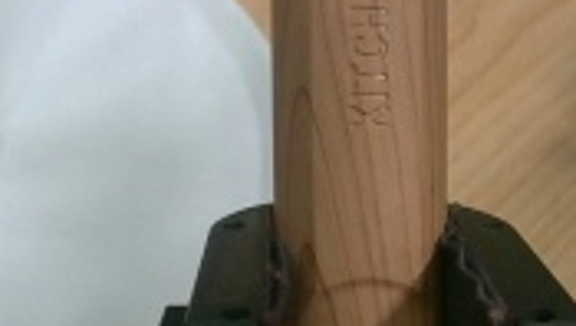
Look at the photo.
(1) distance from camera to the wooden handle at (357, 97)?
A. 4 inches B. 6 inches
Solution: A. 4 inches
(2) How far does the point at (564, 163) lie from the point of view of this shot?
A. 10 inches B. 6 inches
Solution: A. 10 inches
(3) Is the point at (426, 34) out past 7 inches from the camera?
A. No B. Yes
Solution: A. No
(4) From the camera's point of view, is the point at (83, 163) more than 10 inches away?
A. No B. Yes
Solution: A. No
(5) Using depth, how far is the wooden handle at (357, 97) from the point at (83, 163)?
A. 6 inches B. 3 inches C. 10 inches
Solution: A. 6 inches
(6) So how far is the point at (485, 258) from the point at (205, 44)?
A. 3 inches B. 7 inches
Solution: B. 7 inches
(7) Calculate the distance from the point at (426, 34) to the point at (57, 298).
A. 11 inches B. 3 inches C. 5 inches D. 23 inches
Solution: C. 5 inches
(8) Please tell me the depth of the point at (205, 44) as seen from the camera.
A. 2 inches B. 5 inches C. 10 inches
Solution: C. 10 inches
